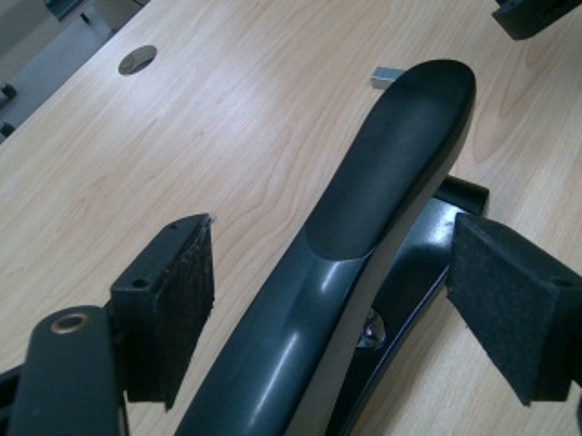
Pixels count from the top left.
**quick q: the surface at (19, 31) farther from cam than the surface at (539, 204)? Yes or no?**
yes

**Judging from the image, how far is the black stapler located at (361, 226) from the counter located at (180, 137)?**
25.5 cm

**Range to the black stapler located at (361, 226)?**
13.4 cm

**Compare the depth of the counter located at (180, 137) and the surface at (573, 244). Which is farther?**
the counter located at (180, 137)

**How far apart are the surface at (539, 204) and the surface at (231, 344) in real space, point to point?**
18.5 cm

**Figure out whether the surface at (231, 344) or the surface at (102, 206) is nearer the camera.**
the surface at (231, 344)

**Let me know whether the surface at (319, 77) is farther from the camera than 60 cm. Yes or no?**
no

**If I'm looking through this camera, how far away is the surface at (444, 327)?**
20.0 cm

